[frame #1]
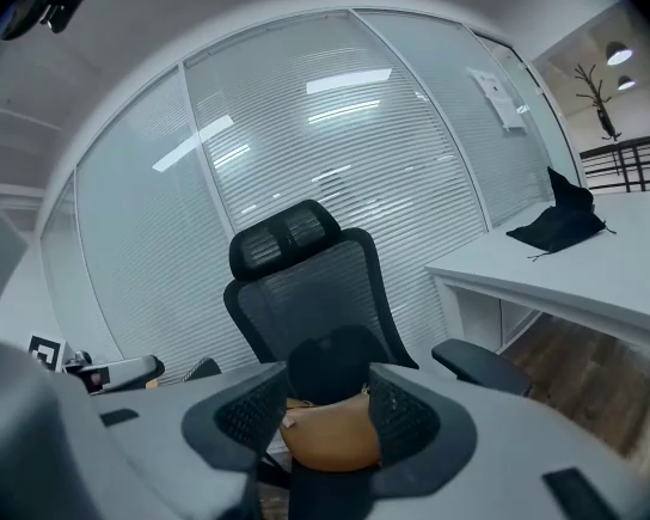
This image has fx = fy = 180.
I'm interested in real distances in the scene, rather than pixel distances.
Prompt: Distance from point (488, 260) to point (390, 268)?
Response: 36.0cm.

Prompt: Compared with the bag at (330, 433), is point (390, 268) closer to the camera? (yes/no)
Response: No.

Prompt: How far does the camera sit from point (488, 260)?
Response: 47.5cm.

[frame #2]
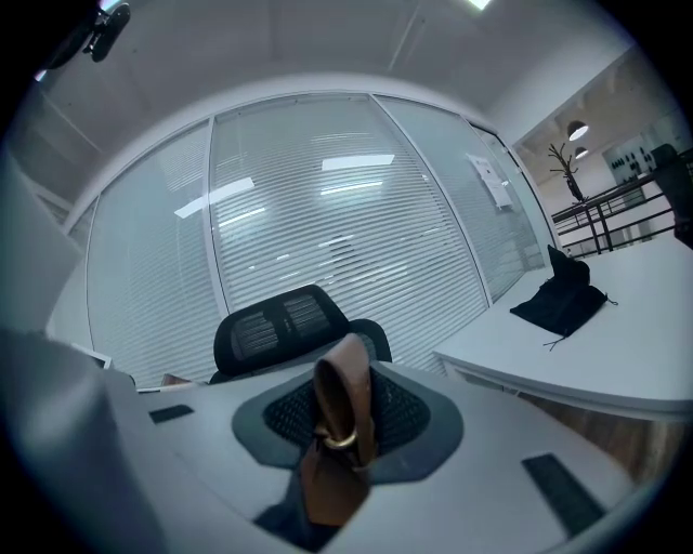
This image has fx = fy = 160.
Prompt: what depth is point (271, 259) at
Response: 54.9cm.

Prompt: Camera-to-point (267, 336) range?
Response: 39.5cm.

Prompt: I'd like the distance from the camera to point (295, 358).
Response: 41.3cm.

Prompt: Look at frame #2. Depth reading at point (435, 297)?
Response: 64.6cm.

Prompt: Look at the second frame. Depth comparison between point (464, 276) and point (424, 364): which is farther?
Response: Point (464, 276).

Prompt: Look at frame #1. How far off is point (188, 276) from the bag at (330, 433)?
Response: 78.8cm.

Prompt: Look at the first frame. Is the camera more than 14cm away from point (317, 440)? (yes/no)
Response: Yes.

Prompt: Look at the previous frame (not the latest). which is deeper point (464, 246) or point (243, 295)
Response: Point (464, 246).

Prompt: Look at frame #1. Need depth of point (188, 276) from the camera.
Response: 67.8cm.

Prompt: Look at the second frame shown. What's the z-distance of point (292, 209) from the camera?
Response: 59.6cm.

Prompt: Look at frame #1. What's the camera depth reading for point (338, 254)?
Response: 58.7cm.

